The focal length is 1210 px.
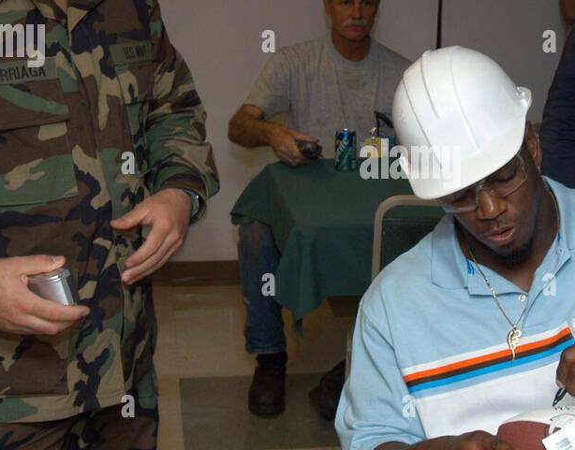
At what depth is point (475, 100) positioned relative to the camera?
67.3 inches

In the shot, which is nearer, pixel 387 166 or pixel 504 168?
pixel 504 168

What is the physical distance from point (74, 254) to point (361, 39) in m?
2.73

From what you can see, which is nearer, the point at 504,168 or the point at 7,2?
the point at 504,168

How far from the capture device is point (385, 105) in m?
4.73

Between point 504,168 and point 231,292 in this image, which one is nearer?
point 504,168

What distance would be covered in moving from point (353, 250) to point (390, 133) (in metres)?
0.95

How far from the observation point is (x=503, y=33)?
19.6ft

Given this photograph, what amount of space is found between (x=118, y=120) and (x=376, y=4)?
8.49ft

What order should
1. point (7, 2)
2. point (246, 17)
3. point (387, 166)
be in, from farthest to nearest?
1. point (246, 17)
2. point (387, 166)
3. point (7, 2)

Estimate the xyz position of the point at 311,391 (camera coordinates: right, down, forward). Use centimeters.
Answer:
(9, 61, 444)

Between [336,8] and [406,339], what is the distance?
9.76 feet

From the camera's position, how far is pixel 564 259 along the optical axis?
5.87ft

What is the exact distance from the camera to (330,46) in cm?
469

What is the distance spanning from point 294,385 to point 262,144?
929 mm

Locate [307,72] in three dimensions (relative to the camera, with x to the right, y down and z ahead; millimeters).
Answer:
(78, -587, 4660)

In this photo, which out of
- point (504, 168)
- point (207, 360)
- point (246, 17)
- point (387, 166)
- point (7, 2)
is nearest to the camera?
point (504, 168)

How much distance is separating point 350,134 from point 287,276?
728mm

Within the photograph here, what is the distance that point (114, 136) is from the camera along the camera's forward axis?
2.17 metres

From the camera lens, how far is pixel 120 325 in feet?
7.12

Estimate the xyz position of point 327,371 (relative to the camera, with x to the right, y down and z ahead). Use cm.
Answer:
(16, 57, 472)

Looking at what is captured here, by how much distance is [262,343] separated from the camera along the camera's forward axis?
171 inches

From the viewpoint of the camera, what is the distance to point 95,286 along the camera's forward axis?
2.13m
